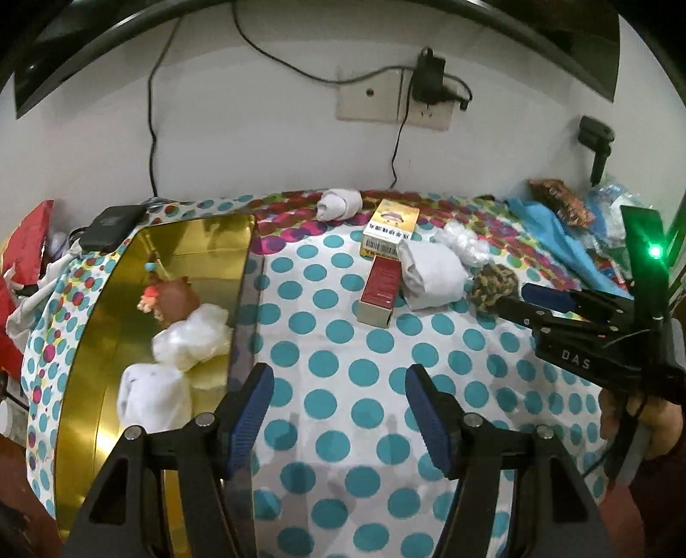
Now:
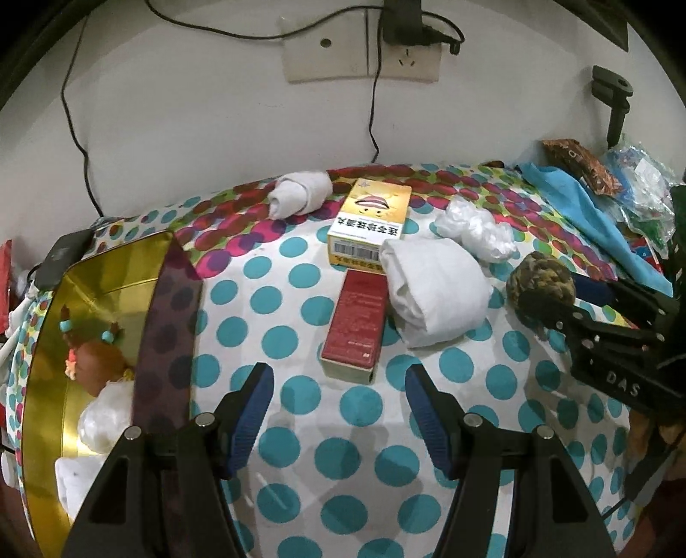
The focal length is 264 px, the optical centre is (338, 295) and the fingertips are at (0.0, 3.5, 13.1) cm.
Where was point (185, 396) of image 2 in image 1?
[251, 330]
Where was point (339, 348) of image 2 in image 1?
[371, 297]
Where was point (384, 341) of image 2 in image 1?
[396, 304]
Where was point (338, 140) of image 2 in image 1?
[368, 168]
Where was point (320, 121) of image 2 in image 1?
[356, 151]
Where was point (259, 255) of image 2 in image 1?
[308, 243]
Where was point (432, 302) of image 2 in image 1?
[429, 276]
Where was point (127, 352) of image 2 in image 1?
[202, 295]
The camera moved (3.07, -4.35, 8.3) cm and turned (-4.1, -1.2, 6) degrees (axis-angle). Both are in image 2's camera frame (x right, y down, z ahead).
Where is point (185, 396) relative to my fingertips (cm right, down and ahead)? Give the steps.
Same point in image 1: (251, 330)
Lens distortion: too large to triangulate
Depth by eye ≈ 13.6 cm
Right of the camera ≈ -9.6 cm
Down from the camera ≈ 6.3 cm
Offset = (right, down, depth) - fingertips = (-9.6, 6.3, 13.6) - (0.0, 3.5, 13.1) = (-9.6, 2.8, 0.5) cm
Is that point where the fingertips would close? no
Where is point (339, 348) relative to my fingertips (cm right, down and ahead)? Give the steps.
Same point in image 1: (371, 297)
Lens distortion: small
Without the rotation = (371, 297) rotated by (4.1, 1.2, -6) degrees = (376, 274)
Shift in y = 274 - 348 = -74 px
Pixels from centre = 274 - 295 = -21 px
Depth = (focal length * move down - pixels from centre * move ahead) / shift = (264 * (-4.35) - (-21) * 8.3) / (-74) = (-1148.4 - (-174.3)) / (-74) = -974.1 / (-74) = 13.2 cm
Right of the camera = (x - centre x) * depth / focal length = (339 - 338) * 13.2 / 264 = 0.0 cm
Down from the camera = (y - centre y) * depth / focal length = (348 - 295) * 13.2 / 264 = 2.6 cm
Offset = (right, down, depth) - fingertips = (0.0, 2.6, 13.2) - (0.0, 3.5, 13.1) = (0.0, -0.9, 0.1) cm
Is that point where the fingertips would close? yes
